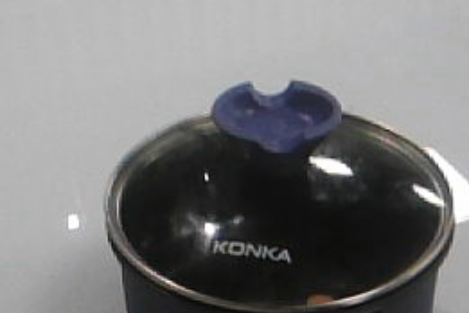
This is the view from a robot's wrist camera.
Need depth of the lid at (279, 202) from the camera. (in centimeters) 40.4 cm
